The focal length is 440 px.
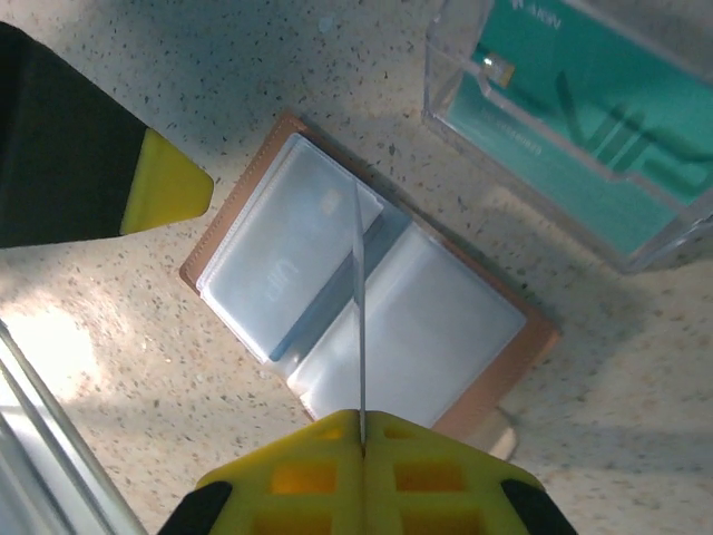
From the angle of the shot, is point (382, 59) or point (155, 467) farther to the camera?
point (155, 467)

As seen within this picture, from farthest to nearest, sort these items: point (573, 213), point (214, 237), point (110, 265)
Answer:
1. point (110, 265)
2. point (214, 237)
3. point (573, 213)

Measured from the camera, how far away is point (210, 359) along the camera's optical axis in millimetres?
234

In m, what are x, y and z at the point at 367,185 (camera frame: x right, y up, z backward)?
(0.004, 0.037, -0.186)

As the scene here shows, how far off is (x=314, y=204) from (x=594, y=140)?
0.368 ft

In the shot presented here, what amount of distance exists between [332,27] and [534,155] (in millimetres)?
118

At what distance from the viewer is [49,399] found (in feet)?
0.930

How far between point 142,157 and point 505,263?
138 mm

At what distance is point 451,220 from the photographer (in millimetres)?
186

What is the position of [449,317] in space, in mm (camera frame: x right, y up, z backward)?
(37, -18, -176)

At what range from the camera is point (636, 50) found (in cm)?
12.0

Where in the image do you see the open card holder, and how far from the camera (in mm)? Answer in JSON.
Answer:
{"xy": [446, 323], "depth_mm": 176}

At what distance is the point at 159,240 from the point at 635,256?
232 mm

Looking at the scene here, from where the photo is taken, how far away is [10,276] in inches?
11.76

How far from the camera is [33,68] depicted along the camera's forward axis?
11.5 centimetres

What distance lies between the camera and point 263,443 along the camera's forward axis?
0.728 ft

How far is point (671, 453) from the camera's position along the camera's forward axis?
0.513 feet

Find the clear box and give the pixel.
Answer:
(579, 145)

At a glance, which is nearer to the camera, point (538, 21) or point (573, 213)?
point (538, 21)
